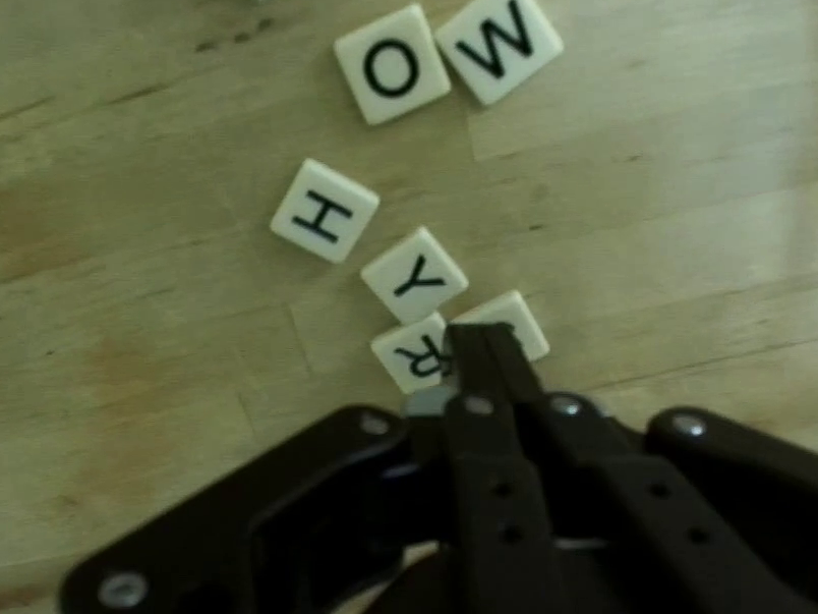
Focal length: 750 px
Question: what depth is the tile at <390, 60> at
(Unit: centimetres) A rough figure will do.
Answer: Roughly 15 centimetres from the viewpoint.

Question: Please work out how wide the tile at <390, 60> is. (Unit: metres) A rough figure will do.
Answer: roughly 0.02 metres

